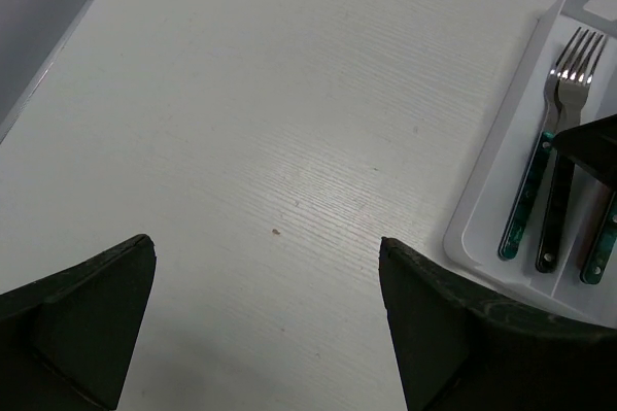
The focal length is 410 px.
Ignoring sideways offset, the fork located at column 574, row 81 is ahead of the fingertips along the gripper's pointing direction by 22.8 cm.
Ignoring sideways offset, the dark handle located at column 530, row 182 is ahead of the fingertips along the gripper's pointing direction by 14.5 cm.
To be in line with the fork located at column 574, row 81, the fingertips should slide 26.7 cm right.
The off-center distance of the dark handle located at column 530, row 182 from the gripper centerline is 21.6 cm right.
